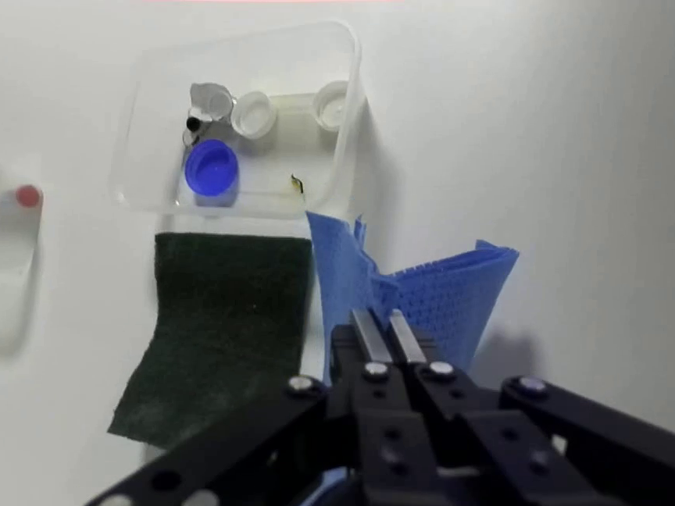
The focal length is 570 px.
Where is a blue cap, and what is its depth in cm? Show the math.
Pixel: (212, 162)
Endpoints: (190, 188), (230, 149)
Size in pixels = √((230 − 190)² + (188 − 149)²) = 56 px
Actual size ≈ 3.9 cm
Depth = focal length × actual size / size in pixels = 570 × 3.9 / 56 = 39.7 cm
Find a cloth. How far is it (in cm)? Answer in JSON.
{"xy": [226, 344], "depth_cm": 37.3}
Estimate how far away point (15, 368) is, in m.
0.490
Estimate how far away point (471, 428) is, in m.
0.101
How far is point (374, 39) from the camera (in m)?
0.358
